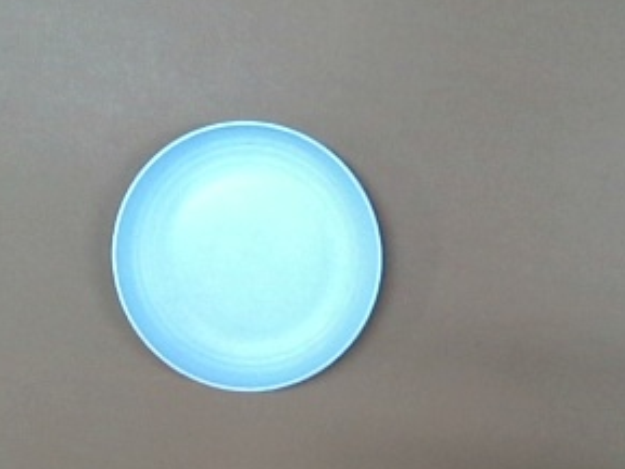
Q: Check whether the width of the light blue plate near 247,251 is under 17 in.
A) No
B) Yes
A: B) Yes
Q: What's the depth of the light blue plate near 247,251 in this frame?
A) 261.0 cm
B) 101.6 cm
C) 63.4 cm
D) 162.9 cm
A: C) 63.4 cm
